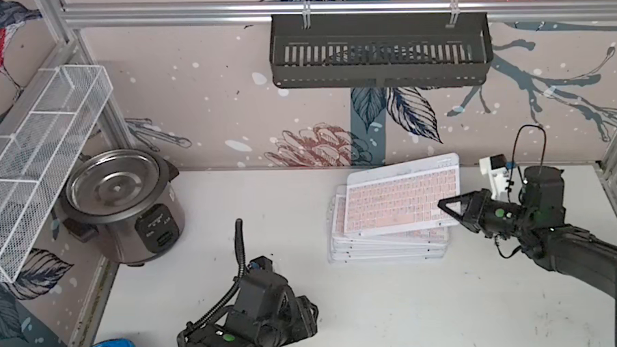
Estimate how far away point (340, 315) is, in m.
0.982
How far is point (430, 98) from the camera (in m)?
1.141
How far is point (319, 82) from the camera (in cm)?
93.0
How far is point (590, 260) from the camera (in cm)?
65.5
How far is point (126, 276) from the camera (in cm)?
105.4
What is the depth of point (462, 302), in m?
1.001
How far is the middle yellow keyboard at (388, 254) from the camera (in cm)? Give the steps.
Opposite edges: (329, 257), (446, 250)
Physical span ≈ 24.8 cm
Apparent span = √((446 − 329)² + (257 − 250)²) = 117 px
Focal length ≈ 500 px
Depth = focal length × physical span ÷ apparent span = 500 × 24.8 ÷ 117 = 106.0 cm
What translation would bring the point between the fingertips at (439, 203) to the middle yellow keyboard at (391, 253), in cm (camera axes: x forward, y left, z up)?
11.3, 8.0, -10.5
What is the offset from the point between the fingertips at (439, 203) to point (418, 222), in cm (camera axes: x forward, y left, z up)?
1.8, 3.6, -3.7
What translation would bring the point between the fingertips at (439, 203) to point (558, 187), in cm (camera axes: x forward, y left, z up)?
-17.3, -15.4, 2.2
